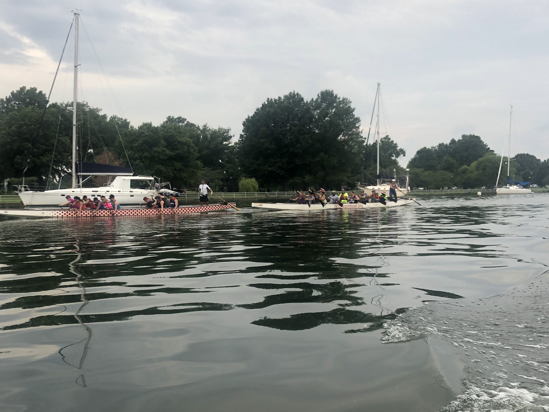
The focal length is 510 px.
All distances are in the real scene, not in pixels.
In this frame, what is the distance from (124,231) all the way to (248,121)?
58244mm

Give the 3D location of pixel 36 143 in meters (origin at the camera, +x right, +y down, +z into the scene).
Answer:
(-28.71, -7.55, 59.75)

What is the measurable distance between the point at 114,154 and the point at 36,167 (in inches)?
567

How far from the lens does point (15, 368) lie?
167 inches

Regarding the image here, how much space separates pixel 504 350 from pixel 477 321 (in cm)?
119

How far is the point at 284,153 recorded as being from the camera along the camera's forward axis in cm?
7277

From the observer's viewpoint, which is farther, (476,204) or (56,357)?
(476,204)

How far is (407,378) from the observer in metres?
4.17

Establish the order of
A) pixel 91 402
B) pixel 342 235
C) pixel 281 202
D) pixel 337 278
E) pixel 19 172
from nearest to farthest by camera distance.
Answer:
pixel 91 402 → pixel 337 278 → pixel 342 235 → pixel 281 202 → pixel 19 172

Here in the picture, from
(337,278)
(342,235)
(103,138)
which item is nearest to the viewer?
(337,278)

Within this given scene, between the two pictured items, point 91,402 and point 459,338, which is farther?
point 459,338

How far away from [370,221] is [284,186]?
49.2m

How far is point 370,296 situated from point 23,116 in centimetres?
6281

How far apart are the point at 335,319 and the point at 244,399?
261 cm

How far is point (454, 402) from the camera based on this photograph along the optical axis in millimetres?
3736

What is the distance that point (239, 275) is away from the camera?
946 centimetres

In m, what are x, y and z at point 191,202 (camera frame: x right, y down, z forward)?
(-8.03, -0.36, 48.67)

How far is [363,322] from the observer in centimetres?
598

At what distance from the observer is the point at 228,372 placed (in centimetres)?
432

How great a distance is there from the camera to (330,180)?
7361cm

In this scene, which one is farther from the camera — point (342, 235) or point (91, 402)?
point (342, 235)

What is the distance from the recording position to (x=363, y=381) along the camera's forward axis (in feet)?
13.5

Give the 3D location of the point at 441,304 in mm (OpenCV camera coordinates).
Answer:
(2186, 1303, 6959)
